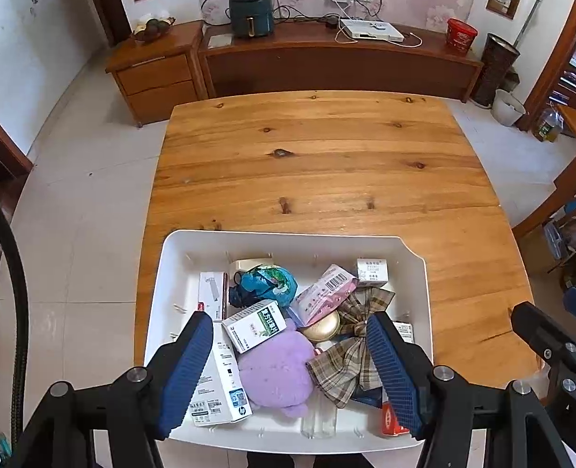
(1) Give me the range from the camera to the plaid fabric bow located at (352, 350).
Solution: Approximately 0.292 metres.
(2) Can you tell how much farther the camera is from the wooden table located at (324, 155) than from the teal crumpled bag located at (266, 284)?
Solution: Approximately 0.159 metres.
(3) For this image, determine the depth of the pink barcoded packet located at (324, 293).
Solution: Approximately 0.319 metres.
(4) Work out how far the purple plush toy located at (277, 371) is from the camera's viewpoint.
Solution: Approximately 0.265 metres.
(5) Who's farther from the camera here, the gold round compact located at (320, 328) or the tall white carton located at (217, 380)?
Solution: The gold round compact.
